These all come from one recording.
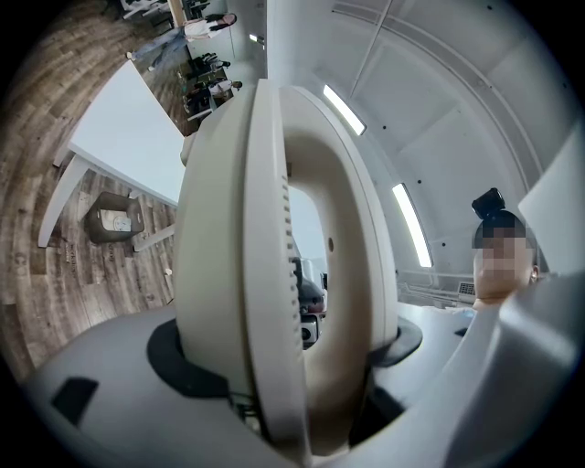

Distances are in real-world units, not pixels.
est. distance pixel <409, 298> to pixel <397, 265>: 67 cm
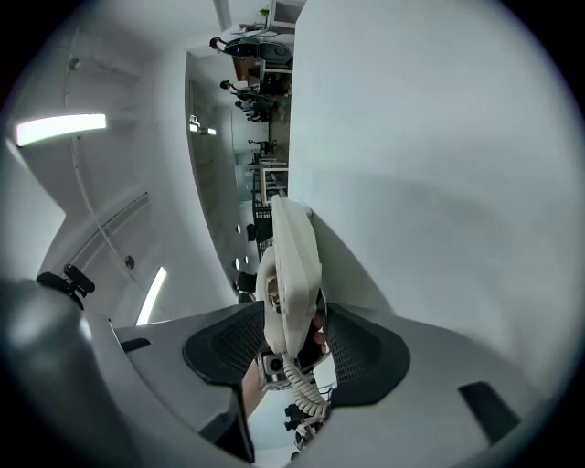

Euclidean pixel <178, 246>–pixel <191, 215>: 107 cm
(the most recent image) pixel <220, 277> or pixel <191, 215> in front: Pixel <191, 215>
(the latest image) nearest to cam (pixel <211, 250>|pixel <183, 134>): Pixel <183, 134>
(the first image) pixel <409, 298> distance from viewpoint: 196 cm
